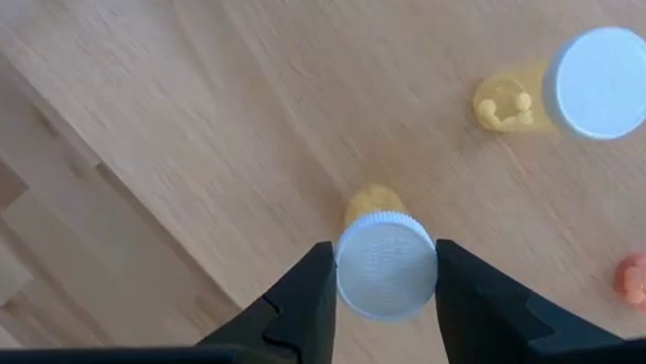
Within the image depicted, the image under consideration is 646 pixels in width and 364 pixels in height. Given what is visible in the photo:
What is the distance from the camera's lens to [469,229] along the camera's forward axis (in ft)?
0.538

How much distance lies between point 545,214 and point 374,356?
90 mm

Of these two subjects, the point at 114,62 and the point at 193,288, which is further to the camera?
the point at 193,288

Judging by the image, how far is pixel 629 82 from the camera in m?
0.095

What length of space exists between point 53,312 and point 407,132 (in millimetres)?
307

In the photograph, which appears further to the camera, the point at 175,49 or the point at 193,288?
the point at 193,288

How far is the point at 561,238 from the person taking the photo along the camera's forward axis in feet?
0.540

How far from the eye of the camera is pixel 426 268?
3.84 inches

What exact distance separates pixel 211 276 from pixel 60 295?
0.726ft

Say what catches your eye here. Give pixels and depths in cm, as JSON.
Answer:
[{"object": "white cap", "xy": [385, 264], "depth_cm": 9.8}]

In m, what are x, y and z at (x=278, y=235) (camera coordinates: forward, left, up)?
(0.164, 0.017, -0.021)

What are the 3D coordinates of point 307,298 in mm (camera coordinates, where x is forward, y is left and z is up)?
(74, 3, -21)

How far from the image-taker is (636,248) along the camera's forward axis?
0.541 ft

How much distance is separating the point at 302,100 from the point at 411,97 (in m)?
0.041

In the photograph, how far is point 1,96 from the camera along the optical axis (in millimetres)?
302

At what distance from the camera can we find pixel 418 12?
0.502 ft

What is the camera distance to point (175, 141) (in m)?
0.159
